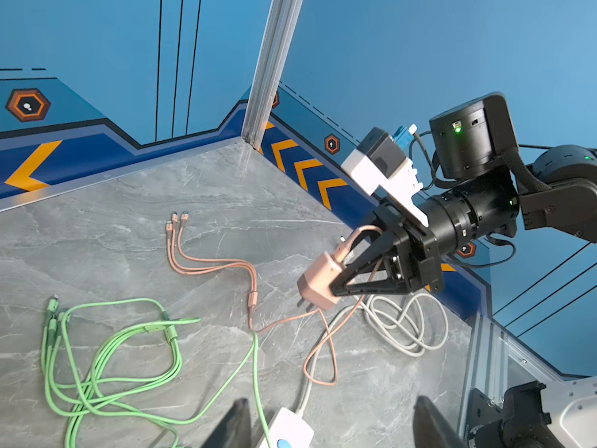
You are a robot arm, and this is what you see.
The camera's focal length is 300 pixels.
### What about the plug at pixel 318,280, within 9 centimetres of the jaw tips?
no

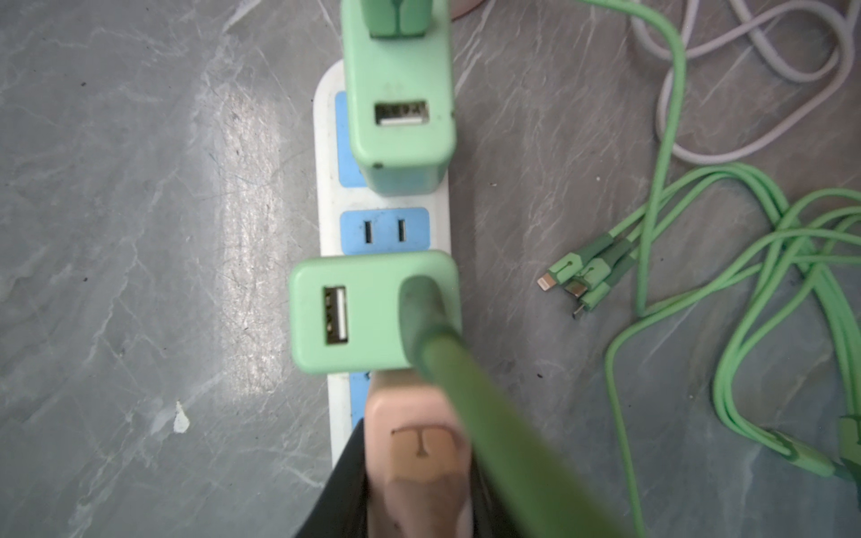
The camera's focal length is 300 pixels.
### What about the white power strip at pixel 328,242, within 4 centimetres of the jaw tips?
no

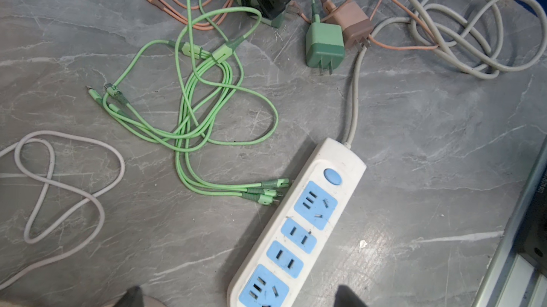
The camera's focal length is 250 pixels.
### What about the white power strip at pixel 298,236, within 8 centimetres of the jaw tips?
no

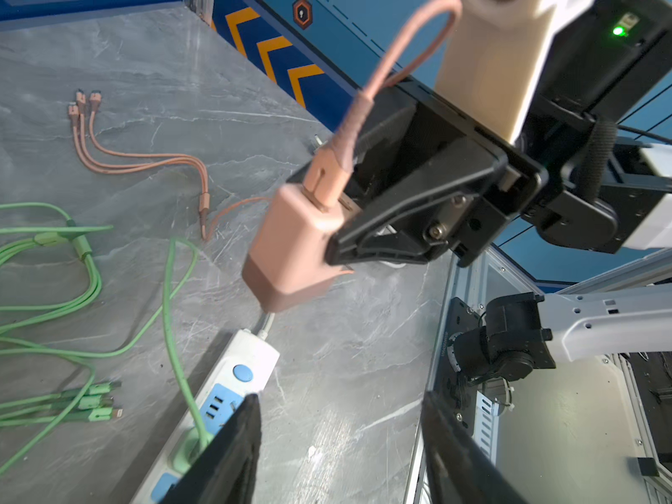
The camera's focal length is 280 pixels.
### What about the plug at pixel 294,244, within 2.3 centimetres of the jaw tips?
no

